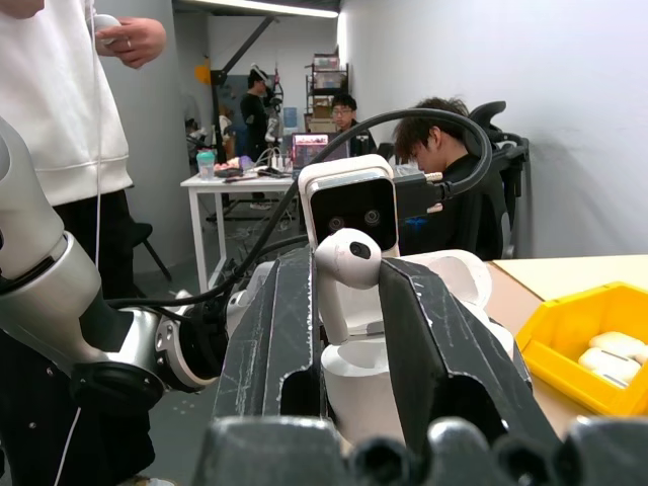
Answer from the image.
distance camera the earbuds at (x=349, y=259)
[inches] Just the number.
3.9
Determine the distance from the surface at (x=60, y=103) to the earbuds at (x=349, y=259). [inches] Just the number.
28.5
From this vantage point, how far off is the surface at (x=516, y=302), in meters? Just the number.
0.593
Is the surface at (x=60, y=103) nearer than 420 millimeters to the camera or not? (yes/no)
no
